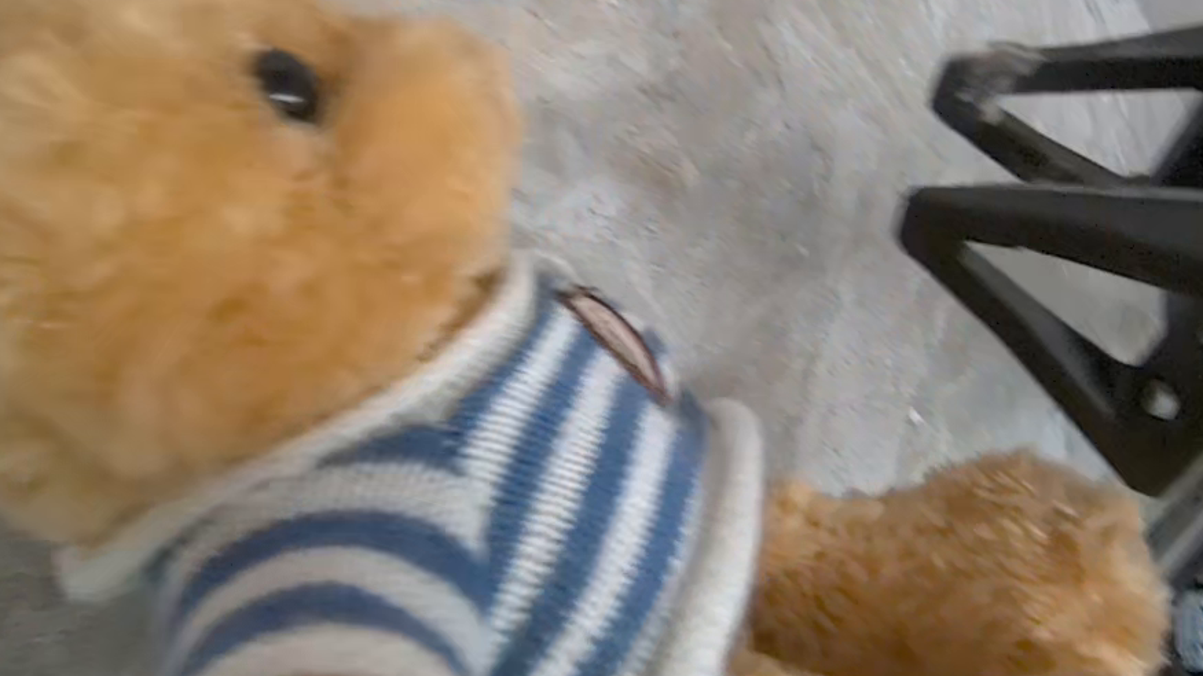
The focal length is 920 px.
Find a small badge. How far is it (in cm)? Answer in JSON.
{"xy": [605, 320], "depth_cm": 20.4}
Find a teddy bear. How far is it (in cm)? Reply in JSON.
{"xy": [129, 190], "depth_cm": 13.5}
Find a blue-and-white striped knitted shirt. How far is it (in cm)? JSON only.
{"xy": [495, 550], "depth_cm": 15.3}
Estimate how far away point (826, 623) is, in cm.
20.7
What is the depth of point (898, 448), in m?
0.365
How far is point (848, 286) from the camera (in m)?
0.374
